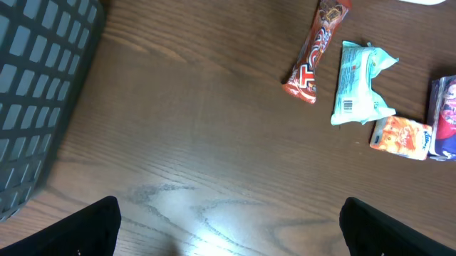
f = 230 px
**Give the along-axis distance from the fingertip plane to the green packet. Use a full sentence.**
Projected onto the approach axis, the distance from the fingertips to the green packet comes to 23.5 cm.

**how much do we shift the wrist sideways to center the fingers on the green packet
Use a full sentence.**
Lining my fingers up with the green packet takes a sideways move of 18.4 cm to the right.

